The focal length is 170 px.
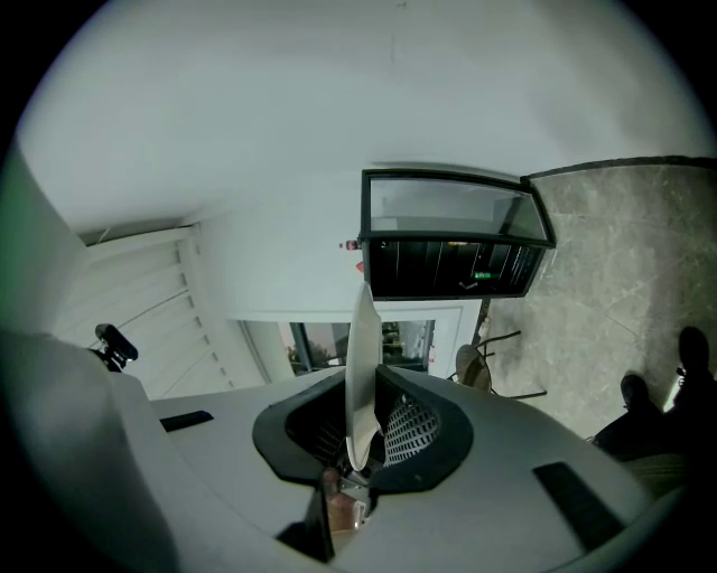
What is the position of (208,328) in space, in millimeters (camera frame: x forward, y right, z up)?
(1471, -1730, -495)

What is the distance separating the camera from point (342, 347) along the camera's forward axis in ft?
5.792

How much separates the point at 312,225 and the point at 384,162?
57.8cm

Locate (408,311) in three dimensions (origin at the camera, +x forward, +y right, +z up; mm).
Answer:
(1230, 327, -205)

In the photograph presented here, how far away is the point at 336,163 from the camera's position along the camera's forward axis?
0.680 metres

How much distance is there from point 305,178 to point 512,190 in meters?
1.122

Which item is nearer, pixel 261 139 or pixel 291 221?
pixel 261 139

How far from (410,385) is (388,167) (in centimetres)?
90.3

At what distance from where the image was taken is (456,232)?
600 millimetres

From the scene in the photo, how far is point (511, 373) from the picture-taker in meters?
0.871

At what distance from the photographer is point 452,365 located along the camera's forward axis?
1403mm

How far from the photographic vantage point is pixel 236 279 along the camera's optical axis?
126.4 cm

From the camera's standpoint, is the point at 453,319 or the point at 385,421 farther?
the point at 453,319

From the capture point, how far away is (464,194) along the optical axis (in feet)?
2.285

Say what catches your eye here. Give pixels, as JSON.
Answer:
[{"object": "plate", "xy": [362, 369]}]

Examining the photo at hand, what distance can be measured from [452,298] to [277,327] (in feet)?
5.418

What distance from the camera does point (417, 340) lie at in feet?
5.690

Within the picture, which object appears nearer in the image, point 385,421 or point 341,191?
point 385,421
